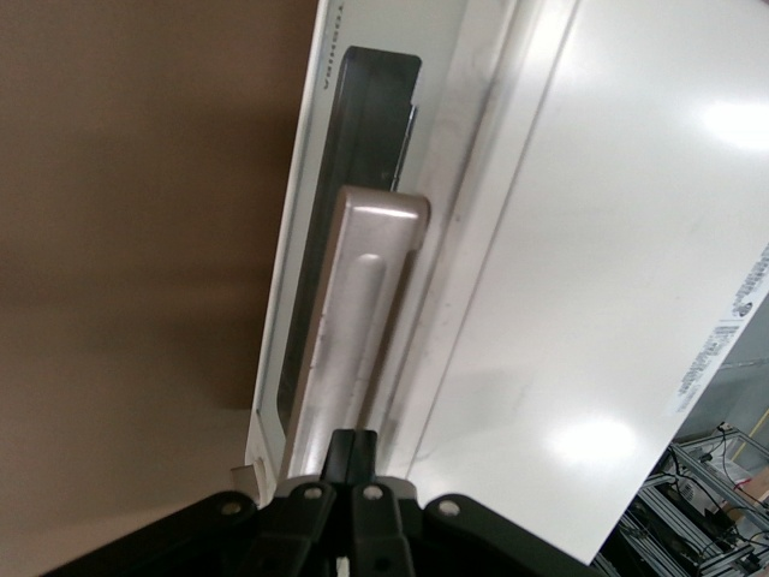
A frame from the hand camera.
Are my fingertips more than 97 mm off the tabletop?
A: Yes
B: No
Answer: A
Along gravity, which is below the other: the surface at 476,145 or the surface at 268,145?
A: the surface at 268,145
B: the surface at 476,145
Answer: A
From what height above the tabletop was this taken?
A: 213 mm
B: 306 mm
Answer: B
